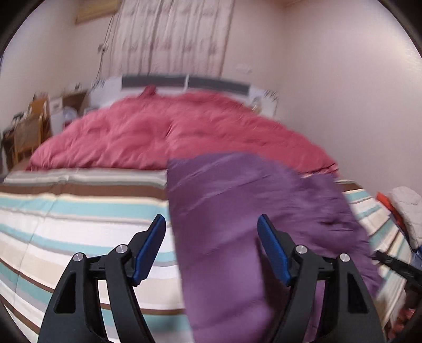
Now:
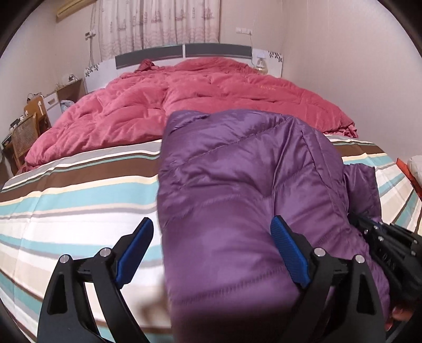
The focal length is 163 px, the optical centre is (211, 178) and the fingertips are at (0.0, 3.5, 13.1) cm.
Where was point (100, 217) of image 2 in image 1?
[119, 226]
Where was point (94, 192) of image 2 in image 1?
[112, 207]
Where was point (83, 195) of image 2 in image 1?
[103, 208]
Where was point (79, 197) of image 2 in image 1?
[98, 209]
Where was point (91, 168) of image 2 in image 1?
[109, 186]
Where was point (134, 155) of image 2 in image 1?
[146, 183]
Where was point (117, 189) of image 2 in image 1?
[133, 207]
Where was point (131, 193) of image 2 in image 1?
[146, 212]
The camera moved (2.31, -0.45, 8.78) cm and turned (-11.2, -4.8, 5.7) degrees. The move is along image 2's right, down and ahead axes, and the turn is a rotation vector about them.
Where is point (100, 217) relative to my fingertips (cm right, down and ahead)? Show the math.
Match in image 1: (119, 226)
Lens distortion: too large to triangulate
Estimated depth ≈ 17.8 cm
Right of the camera ≈ -15.0 cm
Down from the camera ≈ 5.2 cm
Offset = (right, down, depth) − fingertips = (-15.0, 5.2, 17.8) − (0.0, 3.5, 13.1) = (-15.0, 1.7, 4.7) cm
Would the fingertips close on that exact spot? no
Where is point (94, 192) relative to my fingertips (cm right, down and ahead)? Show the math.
Match in image 1: (112, 207)
Lens distortion: too large to triangulate
Estimated depth ≈ 20.8 cm
Right of the camera ≈ -18.6 cm
Down from the camera ≈ 2.2 cm
Offset = (right, down, depth) − fingertips = (-18.6, 2.2, 20.8) − (0.0, 3.5, 13.1) = (-18.6, -1.3, 7.7) cm
Would the fingertips close on that exact spot? no
